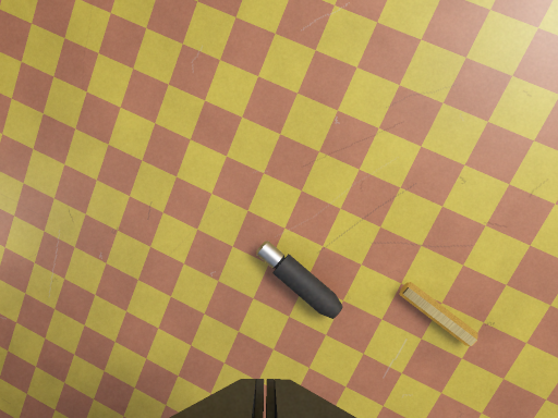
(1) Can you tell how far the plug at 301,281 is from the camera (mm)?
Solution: About 205 mm from the camera.
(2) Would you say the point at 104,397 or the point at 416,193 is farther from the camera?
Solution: It would be the point at 104,397.
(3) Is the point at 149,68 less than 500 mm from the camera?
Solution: Yes
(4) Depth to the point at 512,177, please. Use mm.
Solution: I'd estimate 191 mm.
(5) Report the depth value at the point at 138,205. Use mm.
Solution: Its depth is about 231 mm.
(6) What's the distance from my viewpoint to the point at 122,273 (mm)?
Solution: The camera is 240 mm from the point at 122,273.
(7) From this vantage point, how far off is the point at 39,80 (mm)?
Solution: About 232 mm.
